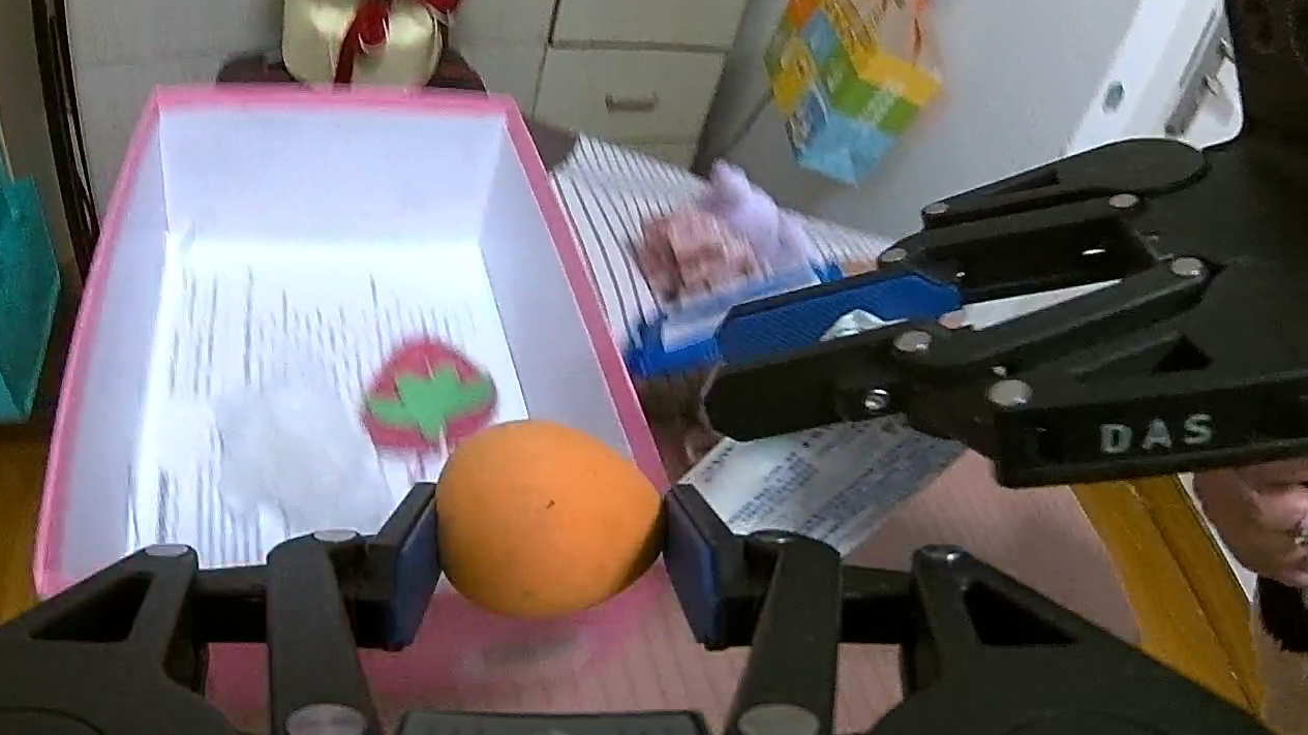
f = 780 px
<question>I need the width of the orange ball.</question>
<answer>Around 4.1 cm</answer>
<question>Can you see whether the orange ball or the pink box is farther from the camera?</question>
<answer>The pink box</answer>
